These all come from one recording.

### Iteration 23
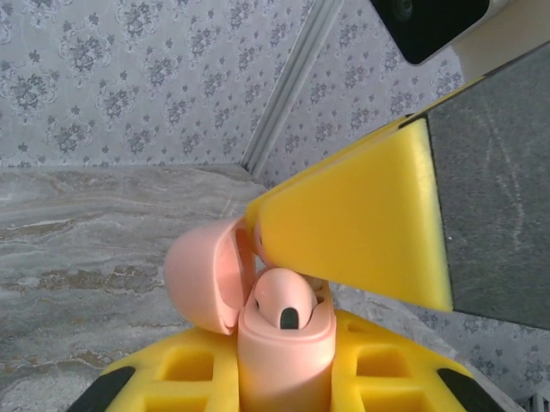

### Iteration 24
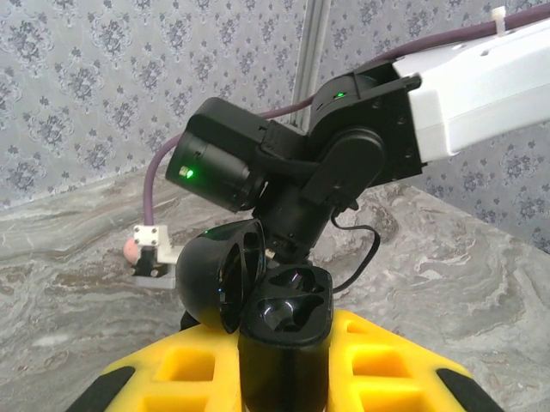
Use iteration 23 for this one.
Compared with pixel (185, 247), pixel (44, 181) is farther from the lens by 38.1 cm.
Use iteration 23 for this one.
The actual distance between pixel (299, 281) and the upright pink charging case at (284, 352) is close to 1.4 cm.
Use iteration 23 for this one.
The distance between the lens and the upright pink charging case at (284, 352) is 5.5 cm.
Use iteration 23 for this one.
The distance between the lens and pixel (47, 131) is 46.2 cm.
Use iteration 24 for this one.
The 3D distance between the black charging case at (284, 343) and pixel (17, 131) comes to 57.9 cm.
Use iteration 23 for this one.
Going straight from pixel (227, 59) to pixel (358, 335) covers 63.3 cm.
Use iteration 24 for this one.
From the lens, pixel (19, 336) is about 36.0 cm away.
